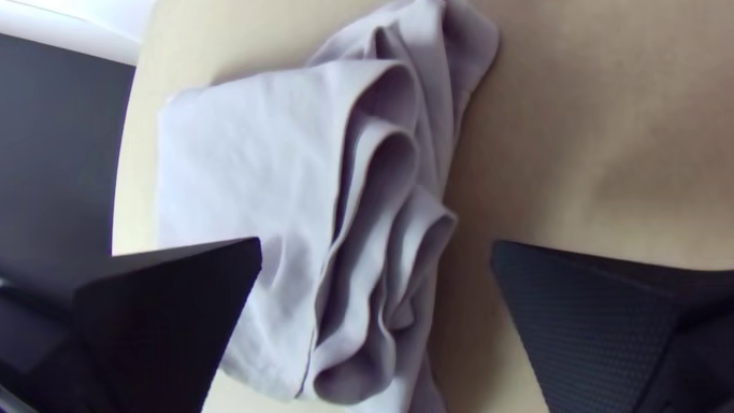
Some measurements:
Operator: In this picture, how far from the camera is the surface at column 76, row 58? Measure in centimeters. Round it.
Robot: The depth is 108 cm.
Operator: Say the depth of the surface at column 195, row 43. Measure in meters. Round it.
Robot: It's about 0.35 m away.
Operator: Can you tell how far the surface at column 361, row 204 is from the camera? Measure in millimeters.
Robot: Roughly 121 mm.
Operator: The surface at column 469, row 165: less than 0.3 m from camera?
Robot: yes
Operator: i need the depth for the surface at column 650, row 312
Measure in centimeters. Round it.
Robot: Close to 4 cm.
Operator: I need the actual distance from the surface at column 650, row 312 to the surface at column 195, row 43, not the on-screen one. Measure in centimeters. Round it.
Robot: I get 44 cm.
